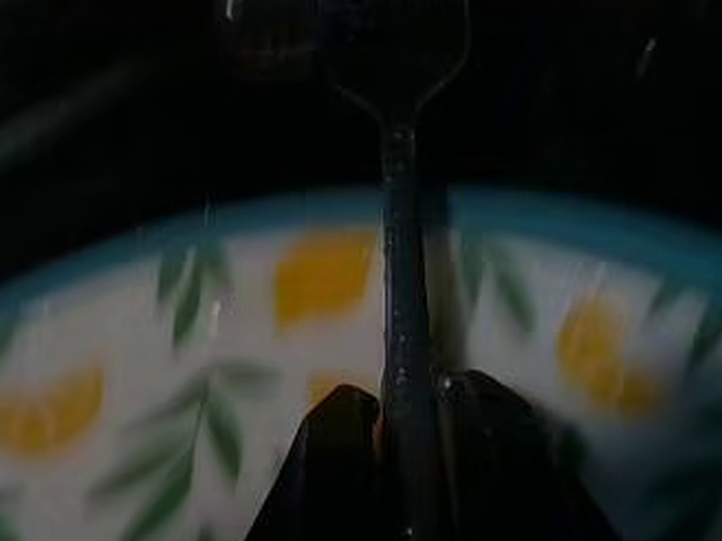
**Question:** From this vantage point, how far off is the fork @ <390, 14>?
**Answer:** Approximately 14.1 cm.

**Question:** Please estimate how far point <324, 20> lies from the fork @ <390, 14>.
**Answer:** About 1.5 cm.

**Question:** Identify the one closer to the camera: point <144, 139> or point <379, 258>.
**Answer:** It's point <379, 258>.

